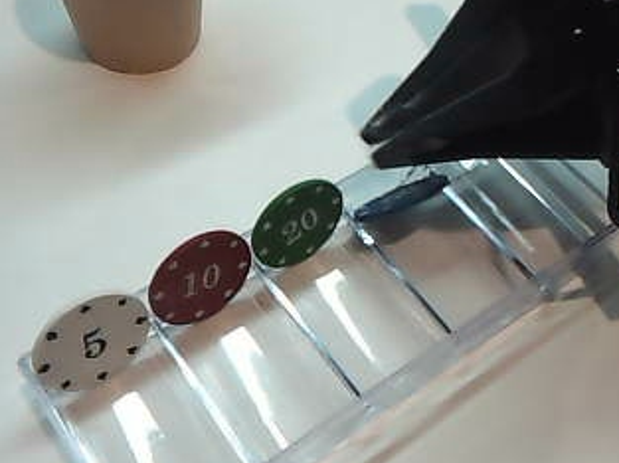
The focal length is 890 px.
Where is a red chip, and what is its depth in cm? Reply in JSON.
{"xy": [202, 272], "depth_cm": 30.0}
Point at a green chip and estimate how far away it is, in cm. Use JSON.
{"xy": [295, 226], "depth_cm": 31.8}
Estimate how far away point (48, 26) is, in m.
0.401
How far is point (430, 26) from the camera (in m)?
0.427
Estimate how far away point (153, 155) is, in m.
0.363
